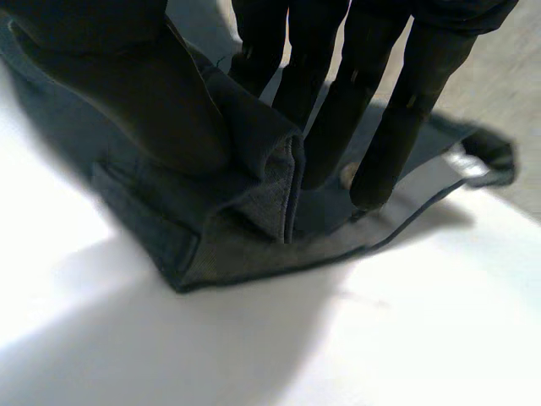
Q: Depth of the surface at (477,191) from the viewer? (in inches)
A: about 19.4 in
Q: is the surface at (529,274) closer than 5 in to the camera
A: no
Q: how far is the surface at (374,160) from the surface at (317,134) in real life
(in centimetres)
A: about 2.5 cm
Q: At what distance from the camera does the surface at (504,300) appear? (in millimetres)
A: about 233 mm
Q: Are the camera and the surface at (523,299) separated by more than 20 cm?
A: yes
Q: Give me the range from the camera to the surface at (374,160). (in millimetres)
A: about 123 mm
